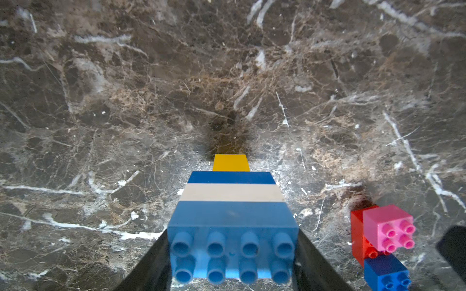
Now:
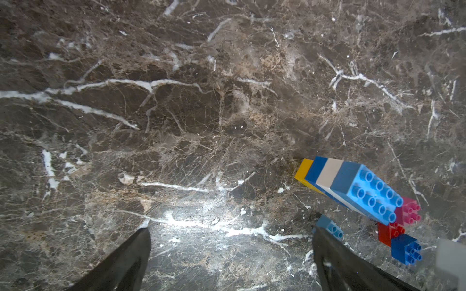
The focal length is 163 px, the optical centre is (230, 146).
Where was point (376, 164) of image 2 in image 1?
[355, 150]
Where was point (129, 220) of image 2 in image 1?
[10, 221]
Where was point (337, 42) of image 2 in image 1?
out of view
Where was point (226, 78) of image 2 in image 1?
[57, 41]
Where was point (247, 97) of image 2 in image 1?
[99, 67]
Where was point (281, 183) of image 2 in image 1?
[181, 184]
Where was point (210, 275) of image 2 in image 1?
[114, 272]
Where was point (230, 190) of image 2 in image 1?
[111, 193]
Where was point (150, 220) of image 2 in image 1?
[31, 221]
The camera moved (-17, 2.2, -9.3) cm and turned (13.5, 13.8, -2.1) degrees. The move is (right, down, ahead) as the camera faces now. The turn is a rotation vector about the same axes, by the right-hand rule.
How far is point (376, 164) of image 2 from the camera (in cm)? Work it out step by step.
Same point in image 1: (355, 150)
Lens distortion: small
With the camera's turn undone = (355, 150) rotated by (-13.5, -13.8, 2.1) degrees = (304, 190)
Disparity in x = 304 − 376 = -72 px
Pixels from centre = 304 − 230 = 74 px
Depth = (focal length × move right − pixels from centre × move ahead) / disparity = (163 × (-17) − 74 × (-9.3)) / (-72) = (-2771 − (-688.2)) / (-72) = -2082.8 / (-72) = 28.9 cm
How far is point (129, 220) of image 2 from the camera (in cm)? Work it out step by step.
Same point in image 1: (10, 221)
Lens distortion: small
With the camera's turn undone = (10, 221) rotated by (-13.5, -13.8, 2.1) degrees = (-255, 329)
Disparity in x = -255 − 129 = -384 px
Pixels from centre = -255 − 230 = -485 px
Depth = (focal length × move right − pixels from centre × move ahead) / disparity = (163 × (-17) − (-485) × (-9.3)) / (-384) = (-2771 − 4510.5) / (-384) = -7281.5 / (-384) = 19.0 cm
